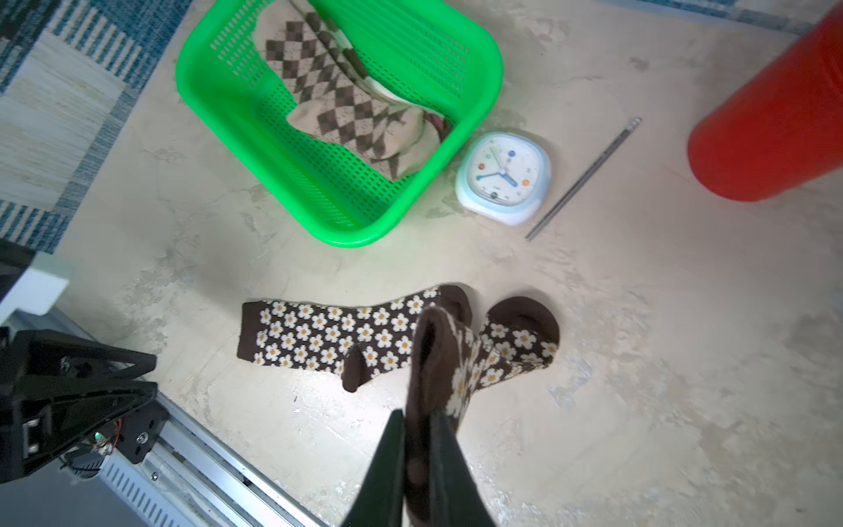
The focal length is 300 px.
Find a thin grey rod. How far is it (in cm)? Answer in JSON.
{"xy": [585, 178], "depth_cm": 35.6}
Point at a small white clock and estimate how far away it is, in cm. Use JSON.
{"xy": [503, 176], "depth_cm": 34.5}
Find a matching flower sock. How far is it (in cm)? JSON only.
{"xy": [501, 352], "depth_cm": 32.3}
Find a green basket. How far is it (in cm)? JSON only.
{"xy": [347, 238], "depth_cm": 29.7}
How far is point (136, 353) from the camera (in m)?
0.284
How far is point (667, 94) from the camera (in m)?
0.358
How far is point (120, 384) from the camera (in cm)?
23.9
